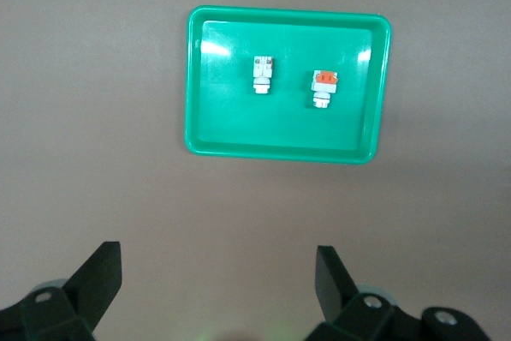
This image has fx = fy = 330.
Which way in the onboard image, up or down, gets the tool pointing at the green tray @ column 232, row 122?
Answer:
up
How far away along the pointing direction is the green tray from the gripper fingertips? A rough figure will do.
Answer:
17 in
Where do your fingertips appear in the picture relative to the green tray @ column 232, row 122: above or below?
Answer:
below
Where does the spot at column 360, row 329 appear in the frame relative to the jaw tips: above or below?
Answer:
below
